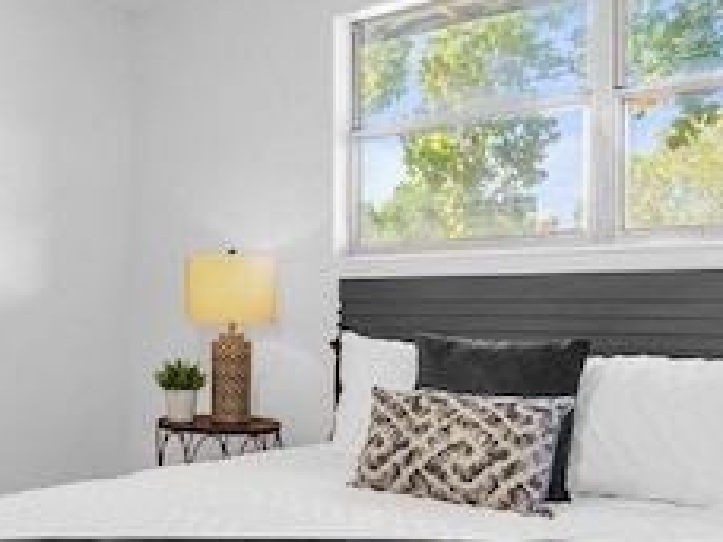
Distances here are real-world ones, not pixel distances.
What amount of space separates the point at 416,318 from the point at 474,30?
110 centimetres

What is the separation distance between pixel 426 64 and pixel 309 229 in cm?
78

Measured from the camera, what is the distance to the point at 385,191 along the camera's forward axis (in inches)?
158

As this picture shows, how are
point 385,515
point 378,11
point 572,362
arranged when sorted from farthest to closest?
1. point 378,11
2. point 572,362
3. point 385,515

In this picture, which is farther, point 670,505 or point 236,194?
point 236,194

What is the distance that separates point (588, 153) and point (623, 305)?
57 centimetres

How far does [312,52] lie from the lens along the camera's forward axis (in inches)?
159

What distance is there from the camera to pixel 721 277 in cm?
315

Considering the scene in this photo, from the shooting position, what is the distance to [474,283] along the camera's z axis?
11.7 ft

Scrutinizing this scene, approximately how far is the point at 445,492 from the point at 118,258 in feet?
8.21

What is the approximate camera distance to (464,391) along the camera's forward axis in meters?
2.93

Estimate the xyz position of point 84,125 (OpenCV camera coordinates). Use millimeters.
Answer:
(-1292, -683, 4376)

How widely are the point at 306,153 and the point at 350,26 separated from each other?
21.1 inches

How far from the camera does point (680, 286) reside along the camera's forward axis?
3.20 m

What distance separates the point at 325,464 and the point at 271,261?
1.17m

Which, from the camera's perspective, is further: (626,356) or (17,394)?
(17,394)

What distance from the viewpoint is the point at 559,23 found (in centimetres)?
365

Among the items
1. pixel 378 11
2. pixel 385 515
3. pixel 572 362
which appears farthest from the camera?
pixel 378 11

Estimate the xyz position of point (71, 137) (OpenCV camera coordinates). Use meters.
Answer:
(-1.33, -0.62, 4.31)

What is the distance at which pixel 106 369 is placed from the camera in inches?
175

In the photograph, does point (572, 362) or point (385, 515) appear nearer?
point (385, 515)

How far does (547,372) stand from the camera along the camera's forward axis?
114 inches

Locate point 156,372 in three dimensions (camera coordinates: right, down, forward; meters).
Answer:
(-0.91, 0.45, 4.22)
